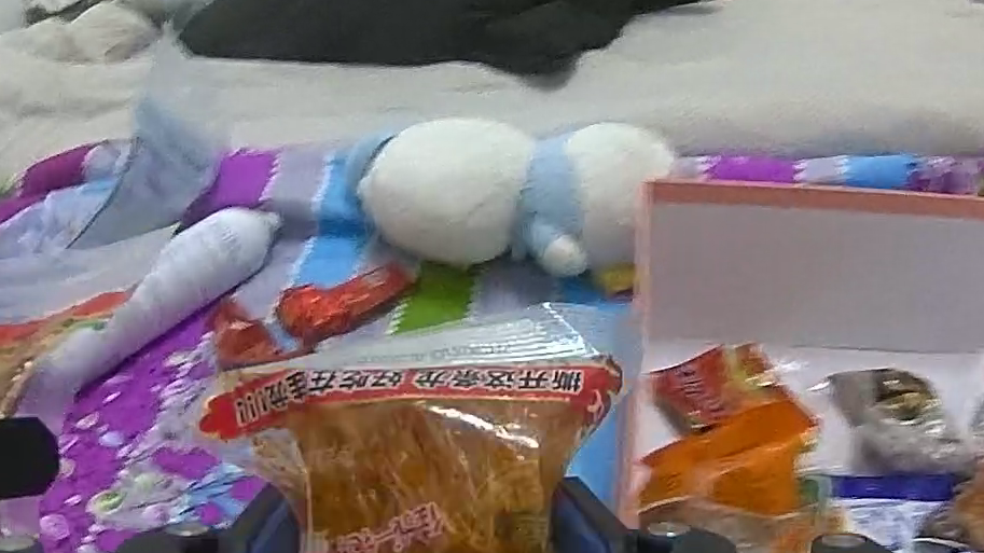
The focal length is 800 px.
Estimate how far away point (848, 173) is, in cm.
56.2
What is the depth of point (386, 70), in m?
0.820
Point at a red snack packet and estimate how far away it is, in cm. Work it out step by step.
Position in the image: (309, 310)
Edges: (281, 323), (413, 275)
Size in pixels = sqrt((413 - 281)^2 + (323 - 275)^2) = 140 px
Actual size: about 10.3 cm
Distance from the camera = focal length * actual size / size in pixels = 800 * 10.3 / 140 = 58.9 cm
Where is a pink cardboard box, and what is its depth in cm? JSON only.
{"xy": [830, 276], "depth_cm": 44.3}
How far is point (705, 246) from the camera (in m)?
0.454
